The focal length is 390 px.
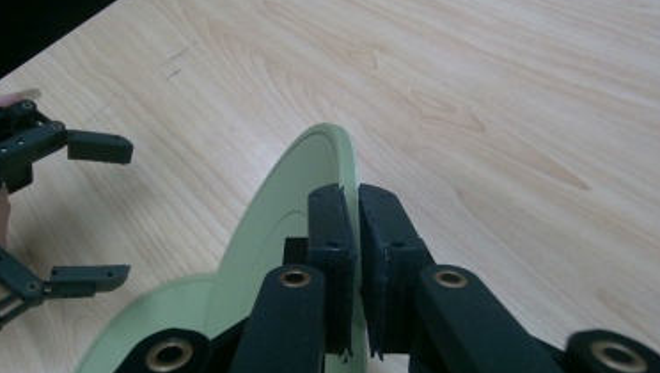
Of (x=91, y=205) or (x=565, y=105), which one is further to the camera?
(x=91, y=205)

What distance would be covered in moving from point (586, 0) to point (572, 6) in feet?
0.038

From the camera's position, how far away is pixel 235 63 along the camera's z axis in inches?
13.57

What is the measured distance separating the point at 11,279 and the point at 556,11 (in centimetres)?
40.6

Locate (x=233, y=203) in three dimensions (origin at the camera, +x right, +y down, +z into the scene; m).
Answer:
(-0.069, 0.012, 0.272)

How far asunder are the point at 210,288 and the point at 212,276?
10mm

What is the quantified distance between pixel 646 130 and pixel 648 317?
0.119 metres

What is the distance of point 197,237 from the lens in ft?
0.867

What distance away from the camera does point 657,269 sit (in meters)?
0.210

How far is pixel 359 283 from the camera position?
0.090 metres

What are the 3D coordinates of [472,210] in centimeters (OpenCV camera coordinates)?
(8.8, 1.5, 24.2)

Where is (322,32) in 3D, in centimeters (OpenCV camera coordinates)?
(-0.7, -13.7, 34.4)

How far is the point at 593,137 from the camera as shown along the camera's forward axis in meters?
0.253

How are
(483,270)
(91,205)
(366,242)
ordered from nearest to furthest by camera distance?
(366,242), (483,270), (91,205)

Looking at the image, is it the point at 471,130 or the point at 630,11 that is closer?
the point at 471,130

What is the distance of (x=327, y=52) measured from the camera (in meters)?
0.330

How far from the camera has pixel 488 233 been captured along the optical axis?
0.233 m

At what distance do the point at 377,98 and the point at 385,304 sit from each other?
238 mm

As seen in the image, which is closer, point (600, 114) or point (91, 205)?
point (600, 114)

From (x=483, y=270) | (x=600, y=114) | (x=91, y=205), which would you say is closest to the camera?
(x=483, y=270)

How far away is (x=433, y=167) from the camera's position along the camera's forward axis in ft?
0.855

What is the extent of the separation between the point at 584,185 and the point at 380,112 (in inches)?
5.46

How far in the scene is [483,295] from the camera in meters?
0.067
